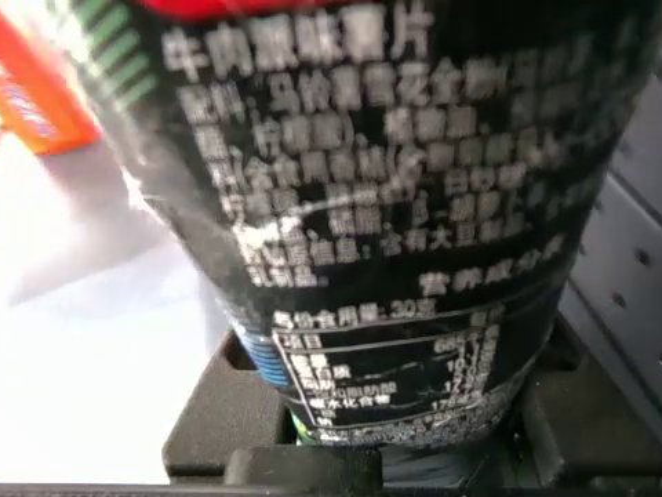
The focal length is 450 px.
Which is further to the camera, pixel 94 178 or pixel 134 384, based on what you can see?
pixel 94 178

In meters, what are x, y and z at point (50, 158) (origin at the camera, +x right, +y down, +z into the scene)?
(-0.161, -0.052, 0.266)

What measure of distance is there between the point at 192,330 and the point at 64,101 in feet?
0.570

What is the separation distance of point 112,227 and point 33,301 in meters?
0.047

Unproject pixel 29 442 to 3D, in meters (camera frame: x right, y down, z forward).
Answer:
(-0.108, 0.070, 0.167)

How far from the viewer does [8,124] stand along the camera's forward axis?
26.1 centimetres

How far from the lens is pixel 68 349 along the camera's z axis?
0.188m

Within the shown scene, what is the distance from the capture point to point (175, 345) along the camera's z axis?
18.4 centimetres

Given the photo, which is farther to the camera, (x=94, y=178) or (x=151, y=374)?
(x=94, y=178)

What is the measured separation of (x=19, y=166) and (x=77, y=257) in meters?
0.090

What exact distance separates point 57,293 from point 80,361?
1.54 inches

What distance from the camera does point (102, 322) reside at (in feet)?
0.635

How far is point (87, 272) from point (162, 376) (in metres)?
0.069

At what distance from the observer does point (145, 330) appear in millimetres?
189

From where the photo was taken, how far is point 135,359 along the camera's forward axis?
182mm

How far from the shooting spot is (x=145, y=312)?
19.4 centimetres

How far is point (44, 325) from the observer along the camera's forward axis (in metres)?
0.196

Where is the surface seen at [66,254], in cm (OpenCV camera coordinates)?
(-12.4, 0.3, 21.8)

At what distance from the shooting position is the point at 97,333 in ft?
0.626

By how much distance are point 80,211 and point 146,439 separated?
12.9cm
